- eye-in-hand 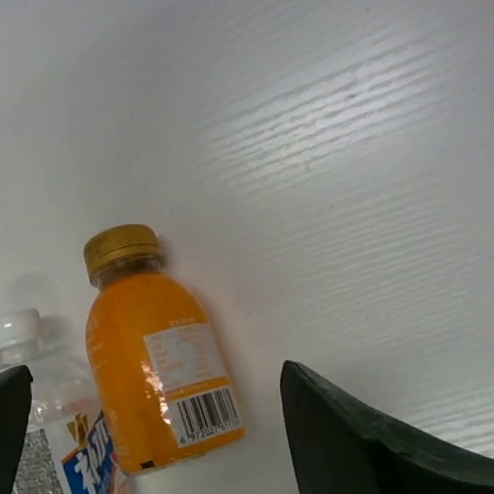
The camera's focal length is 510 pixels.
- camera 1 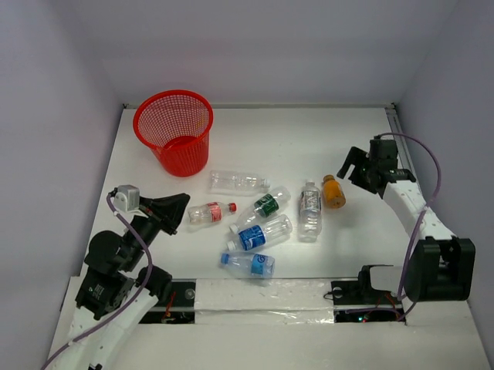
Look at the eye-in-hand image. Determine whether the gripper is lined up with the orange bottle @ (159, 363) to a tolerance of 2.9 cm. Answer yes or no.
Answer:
no
